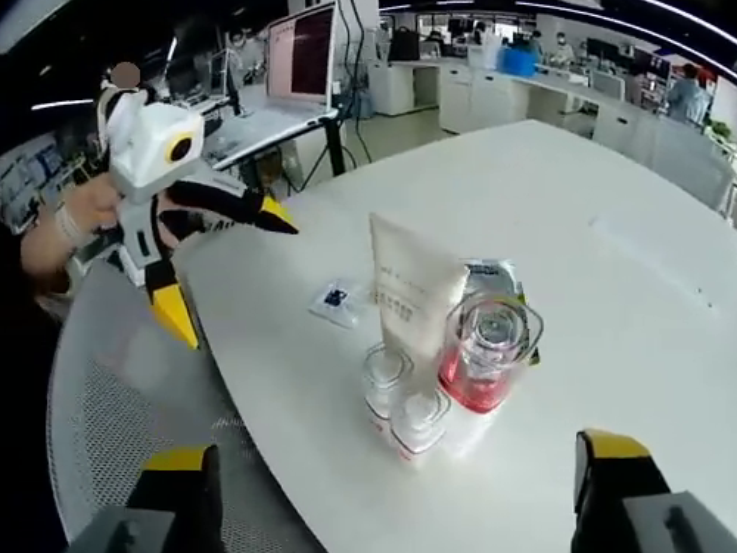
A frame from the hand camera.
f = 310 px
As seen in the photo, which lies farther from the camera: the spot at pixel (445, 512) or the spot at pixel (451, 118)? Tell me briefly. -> The spot at pixel (451, 118) lies farther out.
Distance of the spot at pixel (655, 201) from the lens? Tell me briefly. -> The spot at pixel (655, 201) sits about 0.485 metres away.
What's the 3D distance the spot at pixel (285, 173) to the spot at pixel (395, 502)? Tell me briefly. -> Best guess: 2.272 metres.
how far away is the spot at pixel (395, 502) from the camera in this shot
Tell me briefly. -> 0.198 metres, roughly.
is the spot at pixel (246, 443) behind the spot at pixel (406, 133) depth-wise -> no
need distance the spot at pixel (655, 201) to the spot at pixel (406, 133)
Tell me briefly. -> Roughly 2.698 metres in a straight line.
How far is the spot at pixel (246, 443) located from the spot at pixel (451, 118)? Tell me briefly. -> Around 3.131 metres.
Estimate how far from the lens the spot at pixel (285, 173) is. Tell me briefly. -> 2.162 metres or so.
